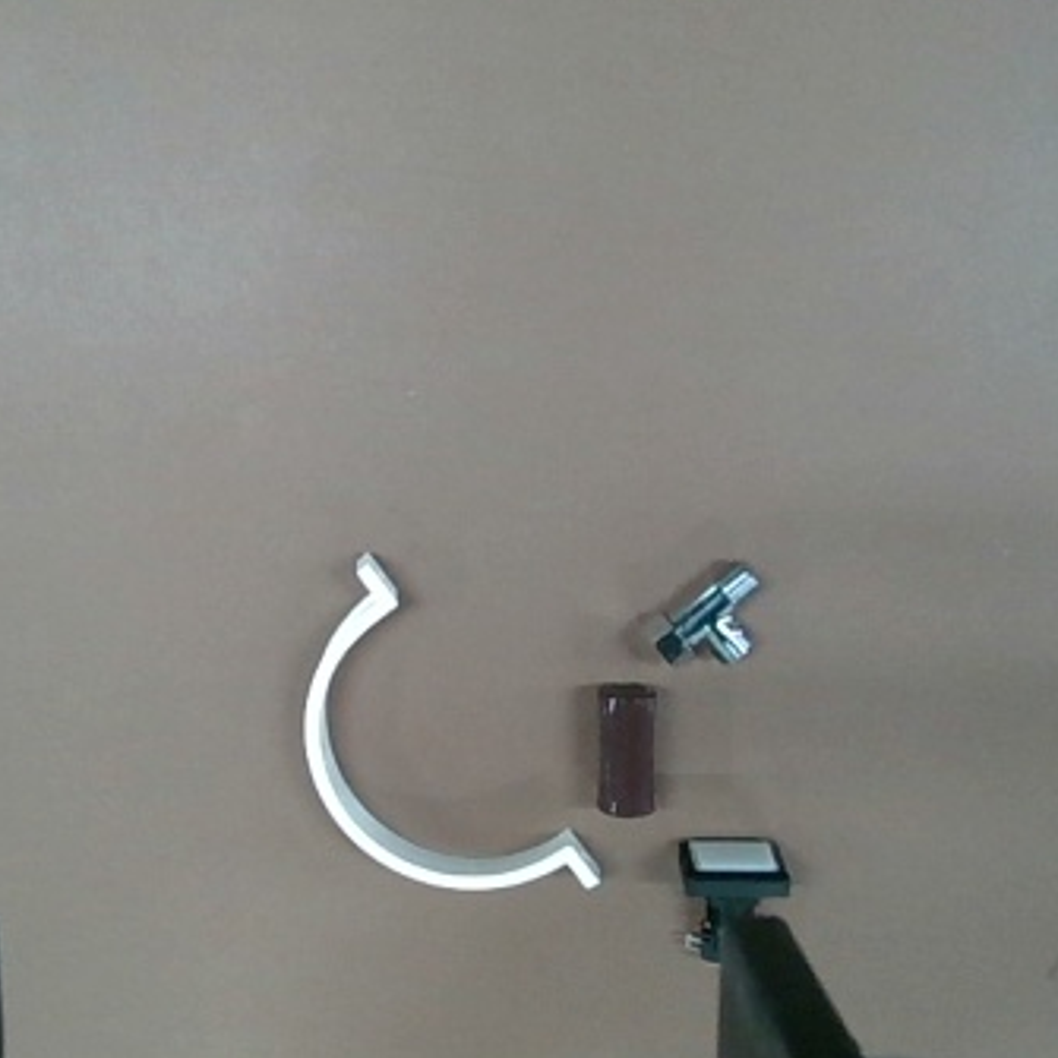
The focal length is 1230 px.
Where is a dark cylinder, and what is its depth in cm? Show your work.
Location: (626, 705)
Endpoints: (626, 683), (626, 816)
Size in pixels = 816 - 683 = 133 px
Real size: about 6.5 cm
Distance from the camera = focal length * real size / size in pixels = 1230 * 6.5 / 133 = 60.1 cm
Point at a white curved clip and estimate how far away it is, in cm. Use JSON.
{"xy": [472, 873], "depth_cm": 61.5}
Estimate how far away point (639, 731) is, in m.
0.60
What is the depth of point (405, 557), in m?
0.61
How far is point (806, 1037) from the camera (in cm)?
11.9
